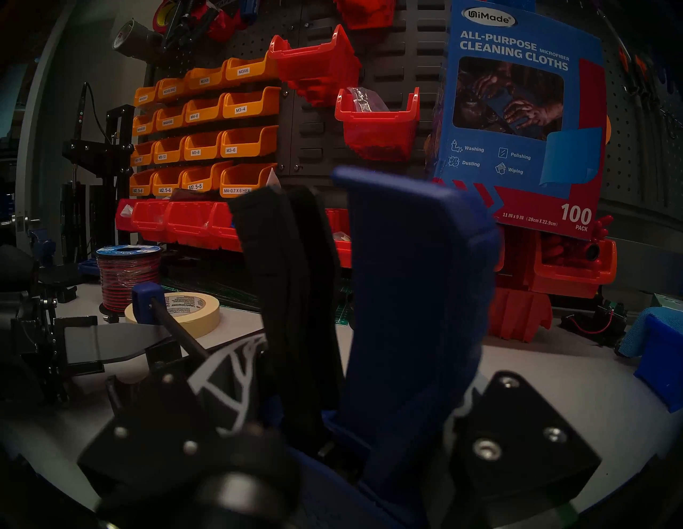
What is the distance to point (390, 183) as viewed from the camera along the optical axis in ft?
0.189

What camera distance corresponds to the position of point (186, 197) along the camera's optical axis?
0.454 metres

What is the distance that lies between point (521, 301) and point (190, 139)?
0.662 meters

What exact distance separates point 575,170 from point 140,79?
1213 mm

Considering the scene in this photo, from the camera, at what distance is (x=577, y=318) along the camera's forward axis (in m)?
0.354

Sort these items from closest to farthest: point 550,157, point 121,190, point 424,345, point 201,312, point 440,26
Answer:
1. point 424,345
2. point 550,157
3. point 201,312
4. point 440,26
5. point 121,190

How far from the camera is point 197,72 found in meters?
0.478

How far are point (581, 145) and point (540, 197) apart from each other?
0.235 feet

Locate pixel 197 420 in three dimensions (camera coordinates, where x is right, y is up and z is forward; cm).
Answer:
(-3.4, -3.9, 5.8)

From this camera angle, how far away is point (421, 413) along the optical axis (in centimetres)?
6.2

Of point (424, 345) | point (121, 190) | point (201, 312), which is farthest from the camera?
point (121, 190)

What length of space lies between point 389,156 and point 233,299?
1.107 ft

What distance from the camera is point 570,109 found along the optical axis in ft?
0.666

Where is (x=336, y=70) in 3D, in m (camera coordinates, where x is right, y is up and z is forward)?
(0.000, 0.278, 0.348)

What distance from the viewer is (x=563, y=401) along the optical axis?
0.653 ft

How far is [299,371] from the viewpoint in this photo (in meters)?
0.084

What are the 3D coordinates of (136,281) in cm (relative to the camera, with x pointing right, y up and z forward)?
(-27.4, -2.6, 32.7)

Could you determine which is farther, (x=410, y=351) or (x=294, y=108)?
(x=294, y=108)

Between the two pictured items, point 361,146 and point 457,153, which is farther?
point 361,146

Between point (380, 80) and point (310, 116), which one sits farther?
point (310, 116)

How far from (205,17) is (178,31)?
59mm

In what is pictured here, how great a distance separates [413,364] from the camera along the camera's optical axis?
6.3 centimetres

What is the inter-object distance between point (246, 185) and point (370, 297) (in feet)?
1.536
